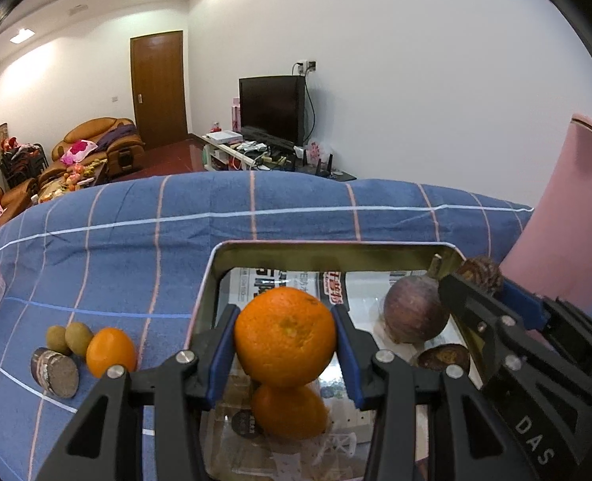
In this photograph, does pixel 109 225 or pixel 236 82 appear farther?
pixel 236 82

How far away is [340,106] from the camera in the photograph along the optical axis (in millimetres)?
1208

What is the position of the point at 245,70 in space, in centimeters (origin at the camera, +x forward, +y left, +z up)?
(181.3, 44.9, 159.1)

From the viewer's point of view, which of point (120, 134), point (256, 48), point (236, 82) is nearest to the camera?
point (256, 48)

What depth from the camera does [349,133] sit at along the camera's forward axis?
1.236m

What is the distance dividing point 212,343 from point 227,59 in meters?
2.828

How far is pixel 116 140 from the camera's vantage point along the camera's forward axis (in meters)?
2.319

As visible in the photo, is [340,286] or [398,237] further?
[398,237]

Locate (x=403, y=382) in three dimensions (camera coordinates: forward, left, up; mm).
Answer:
(61, -35, -44)

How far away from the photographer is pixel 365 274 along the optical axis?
199 millimetres

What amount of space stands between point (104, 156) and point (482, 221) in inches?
126.52

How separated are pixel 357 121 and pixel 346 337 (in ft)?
4.298

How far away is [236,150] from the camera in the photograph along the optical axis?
162.7 cm

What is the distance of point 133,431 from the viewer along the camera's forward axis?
0.043 metres

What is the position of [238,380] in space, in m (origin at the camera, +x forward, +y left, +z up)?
(0.129, 0.035, -0.087)

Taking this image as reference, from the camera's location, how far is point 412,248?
184 mm

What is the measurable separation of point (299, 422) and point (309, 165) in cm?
128.1

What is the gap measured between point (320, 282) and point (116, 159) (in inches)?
126.78

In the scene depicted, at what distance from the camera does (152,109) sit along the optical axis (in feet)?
9.967

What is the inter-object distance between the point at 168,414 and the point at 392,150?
1238mm

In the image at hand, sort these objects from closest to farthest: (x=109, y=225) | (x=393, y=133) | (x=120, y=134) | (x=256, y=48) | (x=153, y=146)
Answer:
(x=109, y=225)
(x=393, y=133)
(x=256, y=48)
(x=120, y=134)
(x=153, y=146)

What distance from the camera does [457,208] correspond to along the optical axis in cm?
22.6

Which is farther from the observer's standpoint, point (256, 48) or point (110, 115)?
point (110, 115)
